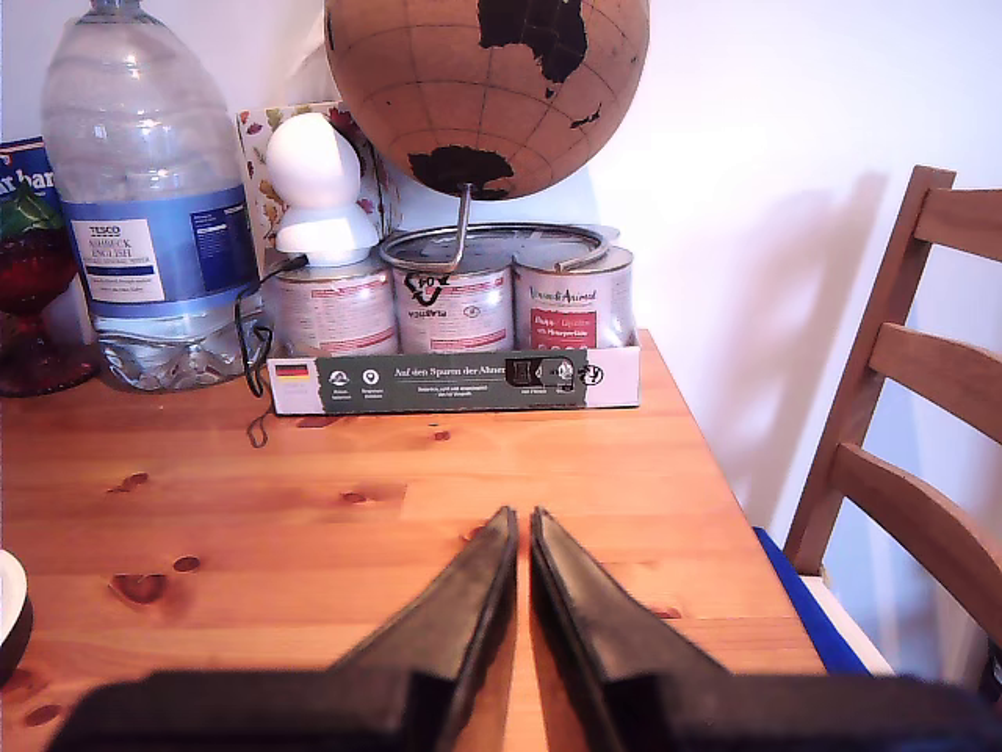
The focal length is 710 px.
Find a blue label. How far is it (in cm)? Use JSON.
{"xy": [173, 257], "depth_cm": 62.8}
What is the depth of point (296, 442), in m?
0.59
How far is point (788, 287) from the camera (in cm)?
75.3
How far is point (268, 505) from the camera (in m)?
0.50
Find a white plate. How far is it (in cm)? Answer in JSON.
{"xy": [11, 572], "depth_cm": 38.0}
